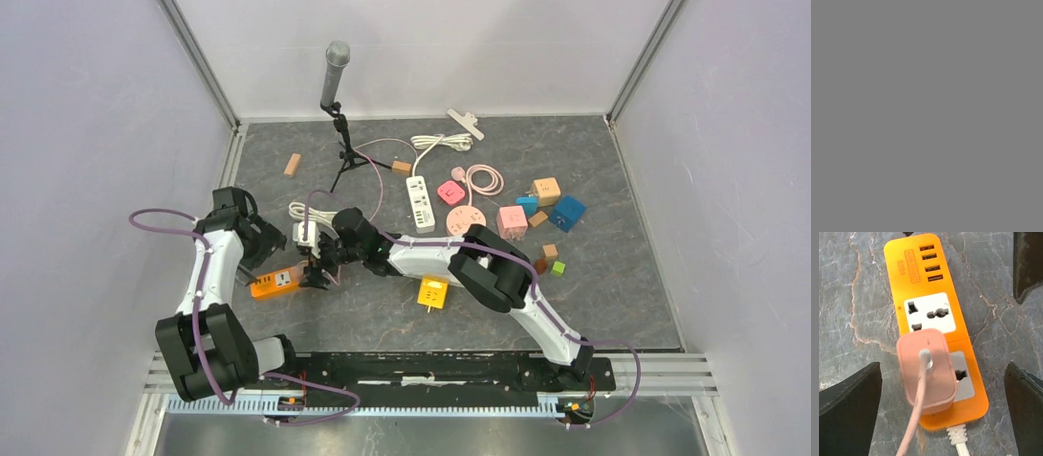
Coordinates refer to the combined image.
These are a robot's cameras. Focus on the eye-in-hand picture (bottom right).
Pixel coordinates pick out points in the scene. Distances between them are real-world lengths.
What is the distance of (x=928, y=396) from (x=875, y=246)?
184 mm

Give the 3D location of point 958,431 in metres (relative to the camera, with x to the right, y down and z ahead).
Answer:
(0.020, 0.061, 0.181)

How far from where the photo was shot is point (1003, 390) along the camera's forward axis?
20.4cm

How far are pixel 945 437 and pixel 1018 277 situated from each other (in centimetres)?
13.3

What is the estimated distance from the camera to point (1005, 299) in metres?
0.23

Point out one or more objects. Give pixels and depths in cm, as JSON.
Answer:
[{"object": "pink plug", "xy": [925, 369], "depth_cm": 13.3}]

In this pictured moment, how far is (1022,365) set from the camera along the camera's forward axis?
8.31 inches

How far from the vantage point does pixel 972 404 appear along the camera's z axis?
0.17 meters

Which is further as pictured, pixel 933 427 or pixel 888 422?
pixel 888 422

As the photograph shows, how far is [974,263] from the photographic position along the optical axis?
247 mm

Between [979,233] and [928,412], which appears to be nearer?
[928,412]

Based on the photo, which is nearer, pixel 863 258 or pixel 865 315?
pixel 865 315

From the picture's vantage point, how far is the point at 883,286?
24.1cm

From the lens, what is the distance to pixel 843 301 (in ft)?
0.77

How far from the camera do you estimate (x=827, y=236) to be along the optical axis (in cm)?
26.3

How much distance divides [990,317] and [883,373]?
104 mm

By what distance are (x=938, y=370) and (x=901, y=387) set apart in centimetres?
7.9

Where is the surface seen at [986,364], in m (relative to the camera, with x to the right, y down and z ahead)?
(0.046, 0.017, 0.212)
